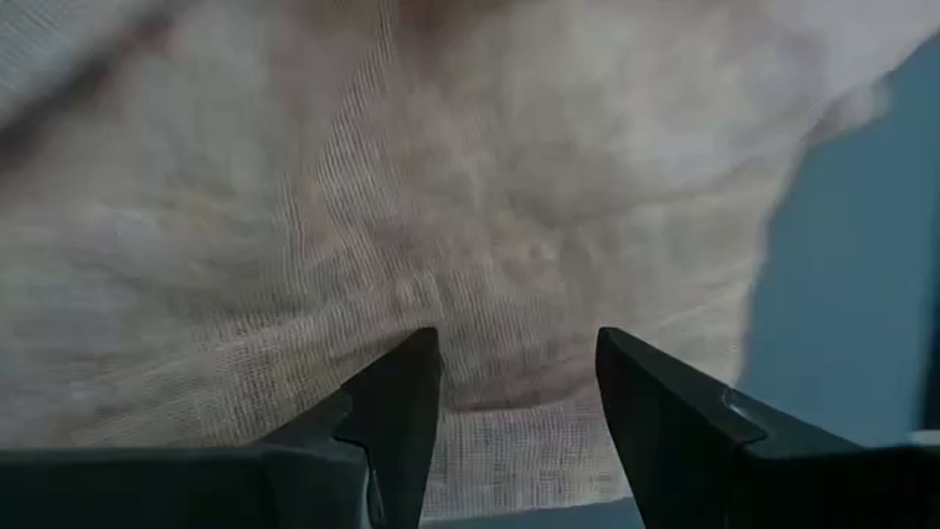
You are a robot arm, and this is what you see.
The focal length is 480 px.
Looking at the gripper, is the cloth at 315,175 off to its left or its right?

Left

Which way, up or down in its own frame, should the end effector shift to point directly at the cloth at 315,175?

Up

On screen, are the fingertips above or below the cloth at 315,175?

Below

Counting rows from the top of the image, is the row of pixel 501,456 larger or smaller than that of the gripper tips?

Larger

